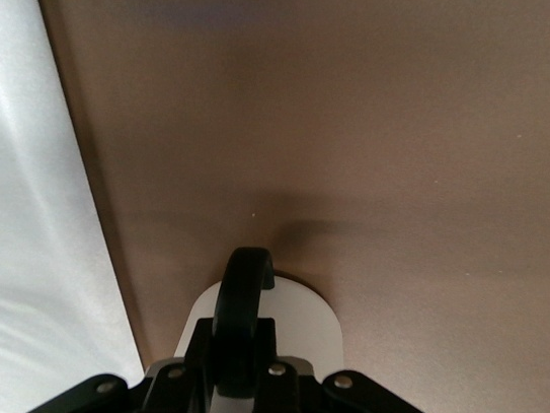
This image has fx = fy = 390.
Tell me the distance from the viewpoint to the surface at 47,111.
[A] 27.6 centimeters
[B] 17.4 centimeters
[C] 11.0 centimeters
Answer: B
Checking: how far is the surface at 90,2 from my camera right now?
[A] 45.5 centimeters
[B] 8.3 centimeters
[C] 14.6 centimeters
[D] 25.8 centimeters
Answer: C
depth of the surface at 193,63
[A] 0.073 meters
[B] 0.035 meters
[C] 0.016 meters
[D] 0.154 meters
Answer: D
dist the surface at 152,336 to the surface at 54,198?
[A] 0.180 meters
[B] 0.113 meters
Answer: B
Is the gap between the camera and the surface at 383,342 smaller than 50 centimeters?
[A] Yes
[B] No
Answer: A
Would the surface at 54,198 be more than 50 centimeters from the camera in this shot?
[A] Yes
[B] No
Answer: B
